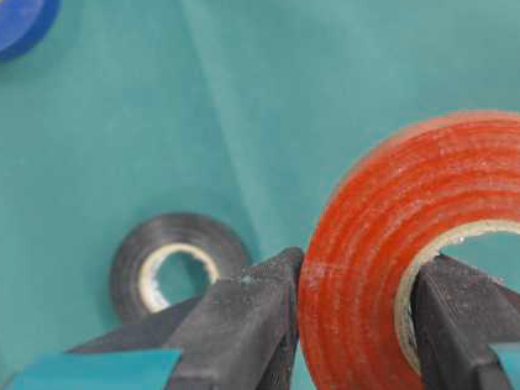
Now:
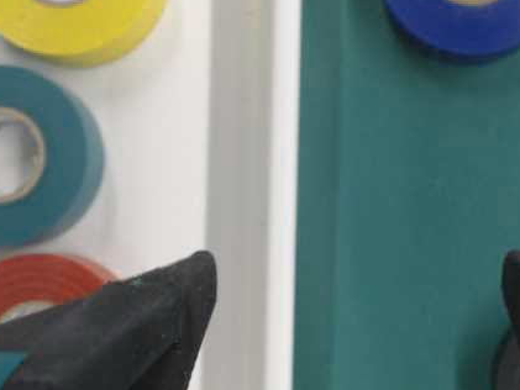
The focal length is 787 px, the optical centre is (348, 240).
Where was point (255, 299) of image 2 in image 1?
out of view
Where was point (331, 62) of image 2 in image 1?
out of view
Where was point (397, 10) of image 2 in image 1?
out of view
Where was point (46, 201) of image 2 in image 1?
out of view
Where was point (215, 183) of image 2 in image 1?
out of view
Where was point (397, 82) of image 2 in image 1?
out of view
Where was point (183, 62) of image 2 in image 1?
out of view
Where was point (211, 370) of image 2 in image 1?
out of view
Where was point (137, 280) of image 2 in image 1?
on the gripper
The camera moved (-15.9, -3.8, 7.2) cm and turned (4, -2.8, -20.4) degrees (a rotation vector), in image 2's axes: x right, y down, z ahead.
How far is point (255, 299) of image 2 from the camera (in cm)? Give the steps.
Same point in image 1: out of view, so can't triangulate
Estimated depth ≈ 31.2 cm
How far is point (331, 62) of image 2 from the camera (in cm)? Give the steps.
Same point in image 1: out of view, so can't triangulate
Estimated depth ≈ 32.6 cm
